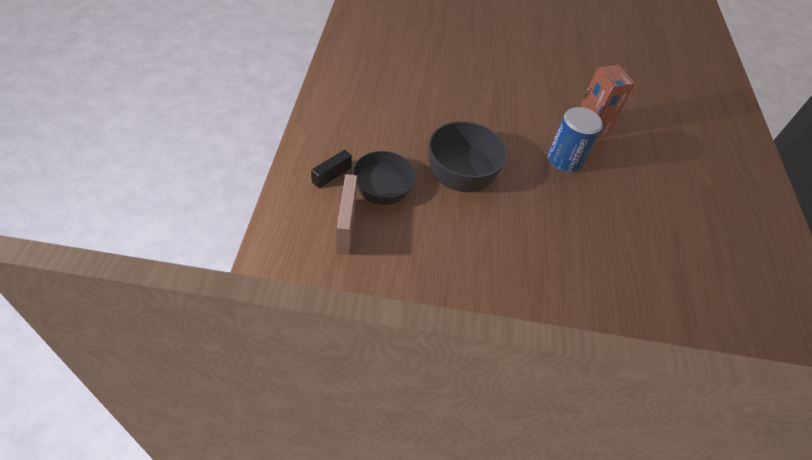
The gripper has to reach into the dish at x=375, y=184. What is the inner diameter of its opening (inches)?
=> 4.4 in
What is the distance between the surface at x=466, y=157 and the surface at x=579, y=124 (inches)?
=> 8.7 in
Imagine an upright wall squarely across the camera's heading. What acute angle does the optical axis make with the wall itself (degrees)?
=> 38°
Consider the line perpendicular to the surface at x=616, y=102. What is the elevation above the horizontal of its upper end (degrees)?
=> 0°
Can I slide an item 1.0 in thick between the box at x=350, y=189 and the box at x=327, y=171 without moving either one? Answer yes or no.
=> yes
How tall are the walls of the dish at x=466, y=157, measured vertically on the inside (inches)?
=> 2.0 in
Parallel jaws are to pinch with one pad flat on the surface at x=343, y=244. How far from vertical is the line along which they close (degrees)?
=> 90°
